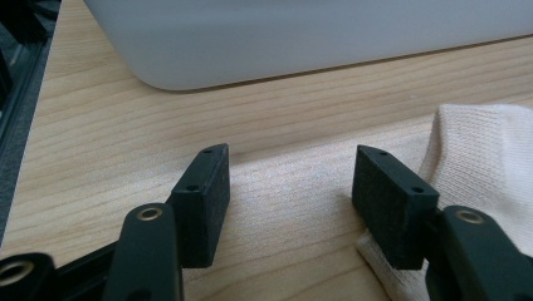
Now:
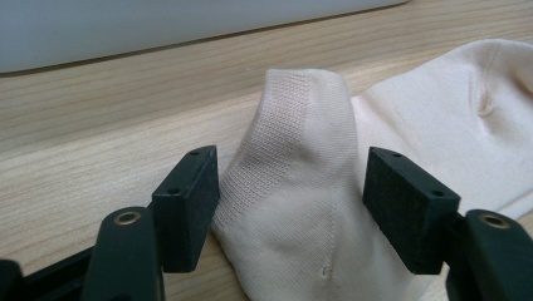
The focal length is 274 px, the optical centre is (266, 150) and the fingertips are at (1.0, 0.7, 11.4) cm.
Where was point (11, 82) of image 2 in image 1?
[190, 98]
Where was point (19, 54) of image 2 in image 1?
[205, 73]
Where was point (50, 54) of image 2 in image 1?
[229, 74]
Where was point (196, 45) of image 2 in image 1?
[354, 69]
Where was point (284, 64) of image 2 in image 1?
[452, 93]
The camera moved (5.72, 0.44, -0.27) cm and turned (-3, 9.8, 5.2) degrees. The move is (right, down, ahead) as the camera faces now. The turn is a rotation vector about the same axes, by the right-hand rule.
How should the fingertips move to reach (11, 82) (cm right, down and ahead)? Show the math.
In image 1: (190, 98)
Lens distortion: small
Without the rotation = (190, 98) rotated by (3, -9.8, -5.2) degrees = (130, 89)
Disparity in x = 130 - 11 = 119 px
Pixels from centre = 130 - 266 = -136 px
Depth = (focal length * move right - pixels from centre * move ahead) / disparity = (274 * 5.72 - (-136) * (-0.27)) / 119 = (1567.28 - 36.72) / 119 = 1530.56 / 119 = 12.9 cm
Right of the camera = (x - centre x) * depth / focal length = (11 - 266) * 12.9 / 274 = -12.0 cm
Down from the camera = (y - centre y) * depth / focal length = (82 - 150) * 12.9 / 274 = -3.2 cm
Offset = (right, down, depth) - fingertips = (-12.0, -3.2, 12.9) - (1.0, 0.7, 11.4) = (-13.0, -3.9, 1.5) cm
Between the fingers? no
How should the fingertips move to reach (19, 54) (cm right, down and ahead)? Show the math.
In image 1: (205, 73)
Lens distortion: small
Without the rotation = (205, 73) rotated by (3, -9.8, -5.2) degrees = (144, 61)
Disparity in x = 144 - 19 = 125 px
Pixels from centre = 144 - 266 = -122 px
Depth = (focal length * move right - pixels from centre * move ahead) / disparity = (274 * 5.72 - (-122) * (-0.27)) / 125 = (1567.28 - 32.94) / 125 = 1534.34 / 125 = 12.3 cm
Right of the camera = (x - centre x) * depth / focal length = (19 - 266) * 12.3 / 274 = -11.1 cm
Down from the camera = (y - centre y) * depth / focal length = (54 - 150) * 12.3 / 274 = -4.3 cm
Offset = (right, down, depth) - fingertips = (-11.1, -4.3, 12.3) - (1.0, 0.7, 11.4) = (-12.1, -5.0, 0.9) cm
Between the fingers? no
